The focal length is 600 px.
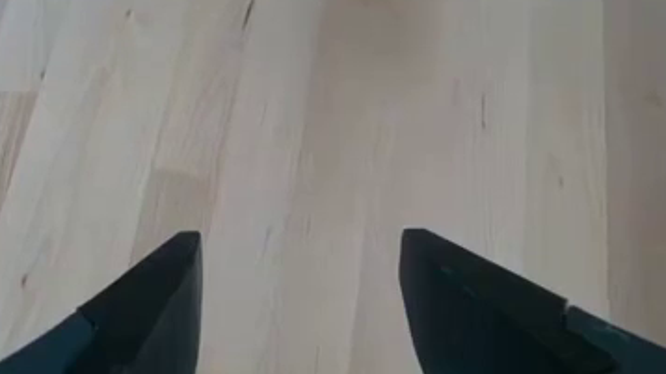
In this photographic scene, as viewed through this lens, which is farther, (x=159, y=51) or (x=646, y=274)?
(x=159, y=51)

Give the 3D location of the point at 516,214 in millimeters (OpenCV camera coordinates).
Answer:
(108, 16, 378)

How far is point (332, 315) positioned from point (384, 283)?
0.04 m

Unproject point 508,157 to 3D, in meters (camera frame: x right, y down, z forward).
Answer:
(0.107, -0.019, 0.389)

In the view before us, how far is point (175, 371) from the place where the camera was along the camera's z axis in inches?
3.18

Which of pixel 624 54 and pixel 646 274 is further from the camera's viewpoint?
pixel 624 54

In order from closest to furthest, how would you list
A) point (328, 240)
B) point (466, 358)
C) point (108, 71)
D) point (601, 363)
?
point (601, 363)
point (466, 358)
point (328, 240)
point (108, 71)

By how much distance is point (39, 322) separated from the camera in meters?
0.35

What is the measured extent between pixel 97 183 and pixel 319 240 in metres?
0.15

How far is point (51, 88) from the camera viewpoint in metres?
0.40

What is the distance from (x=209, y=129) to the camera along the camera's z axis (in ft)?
1.28

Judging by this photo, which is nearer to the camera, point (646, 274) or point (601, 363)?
point (601, 363)

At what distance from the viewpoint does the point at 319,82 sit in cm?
40.2

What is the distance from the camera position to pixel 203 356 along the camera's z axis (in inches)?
13.64

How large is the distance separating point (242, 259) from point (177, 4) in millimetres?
193

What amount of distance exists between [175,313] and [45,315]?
318 millimetres

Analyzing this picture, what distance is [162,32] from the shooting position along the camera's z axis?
0.41 meters

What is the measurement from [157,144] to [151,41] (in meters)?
0.08

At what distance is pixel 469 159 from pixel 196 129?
0.18 metres

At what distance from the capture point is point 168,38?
41.0 cm

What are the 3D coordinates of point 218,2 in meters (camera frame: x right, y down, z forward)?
(-0.083, -0.133, 0.419)

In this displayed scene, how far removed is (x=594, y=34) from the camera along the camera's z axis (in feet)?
1.37

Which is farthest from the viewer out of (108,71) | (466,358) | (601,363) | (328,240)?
(108,71)
